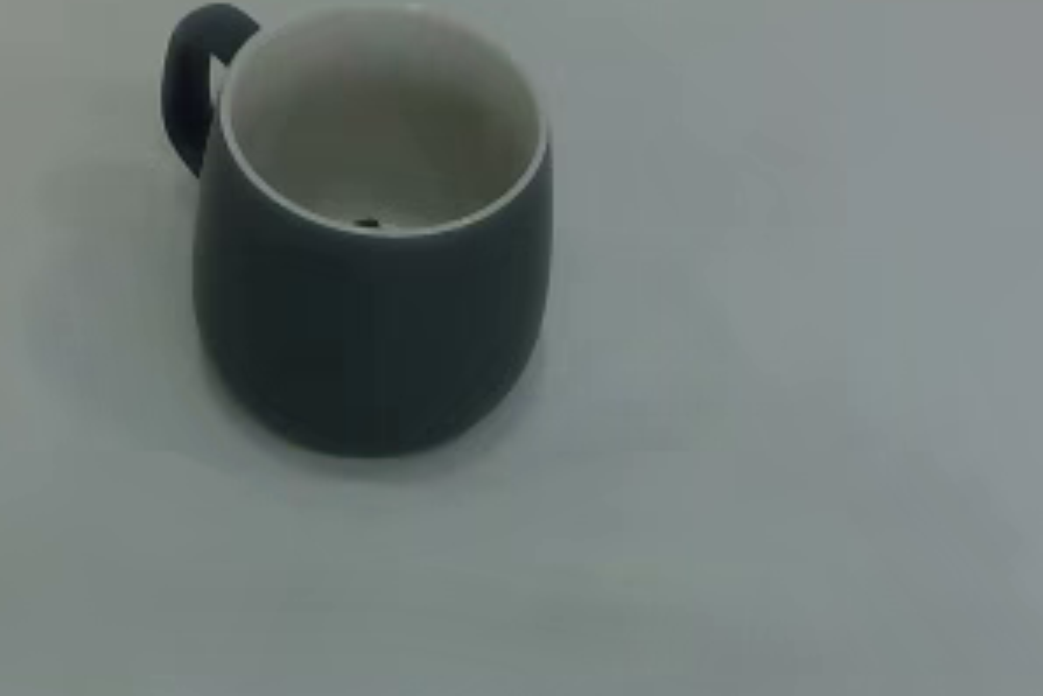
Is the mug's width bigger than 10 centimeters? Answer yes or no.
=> No
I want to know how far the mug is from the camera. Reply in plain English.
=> The picture puts the mug at a depth of 55.6 centimeters.
